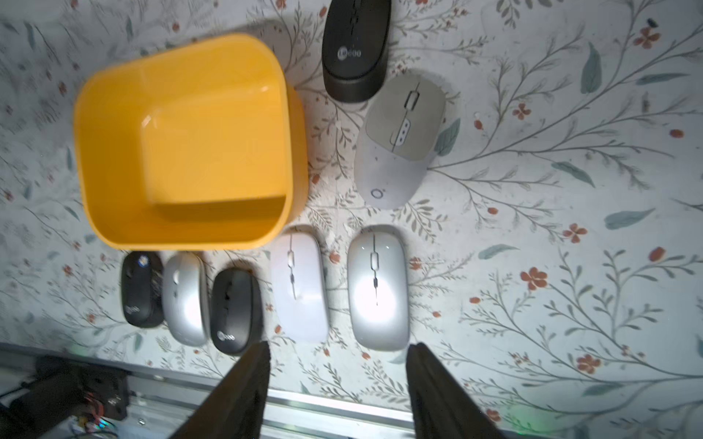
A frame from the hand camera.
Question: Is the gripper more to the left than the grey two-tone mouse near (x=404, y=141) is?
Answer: Yes.

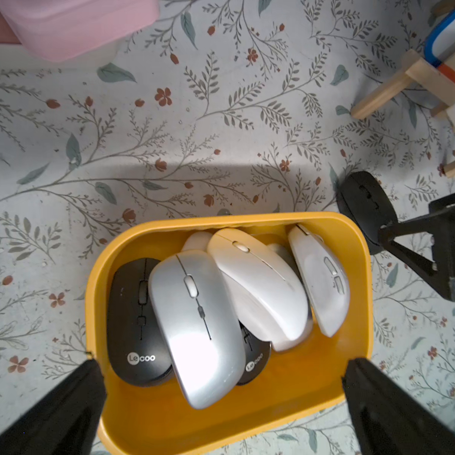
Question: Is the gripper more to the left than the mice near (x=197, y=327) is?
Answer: No.

